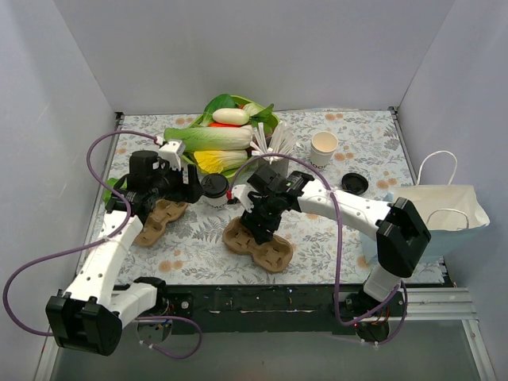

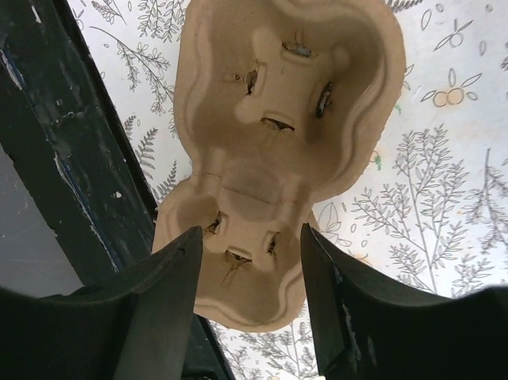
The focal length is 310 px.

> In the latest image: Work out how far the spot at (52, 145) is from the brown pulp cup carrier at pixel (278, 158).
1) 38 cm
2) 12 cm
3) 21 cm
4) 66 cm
3
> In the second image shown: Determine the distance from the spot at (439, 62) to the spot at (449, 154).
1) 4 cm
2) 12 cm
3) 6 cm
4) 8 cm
3
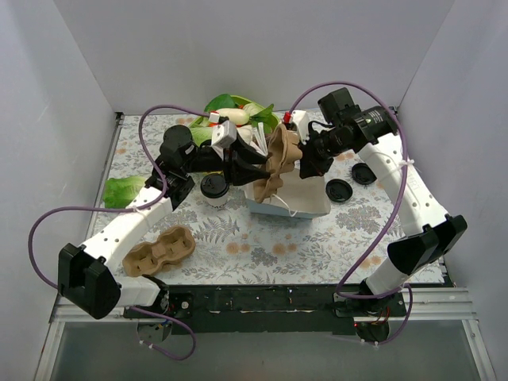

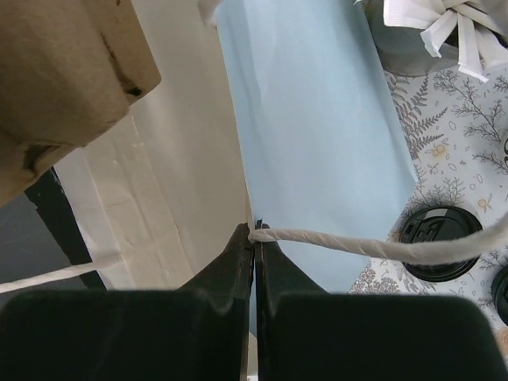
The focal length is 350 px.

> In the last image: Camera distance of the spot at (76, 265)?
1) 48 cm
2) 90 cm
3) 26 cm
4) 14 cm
1
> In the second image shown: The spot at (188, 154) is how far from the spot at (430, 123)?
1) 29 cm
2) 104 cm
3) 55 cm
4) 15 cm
4
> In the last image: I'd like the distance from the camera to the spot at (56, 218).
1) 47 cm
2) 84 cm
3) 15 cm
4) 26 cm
1
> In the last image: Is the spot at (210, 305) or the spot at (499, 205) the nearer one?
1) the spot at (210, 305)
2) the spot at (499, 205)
1
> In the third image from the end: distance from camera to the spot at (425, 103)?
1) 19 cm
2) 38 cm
1
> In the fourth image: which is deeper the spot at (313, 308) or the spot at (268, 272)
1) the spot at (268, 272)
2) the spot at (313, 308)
1
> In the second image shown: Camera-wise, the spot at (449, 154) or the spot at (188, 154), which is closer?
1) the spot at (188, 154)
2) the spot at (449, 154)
1
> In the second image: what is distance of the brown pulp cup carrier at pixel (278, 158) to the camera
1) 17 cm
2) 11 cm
1
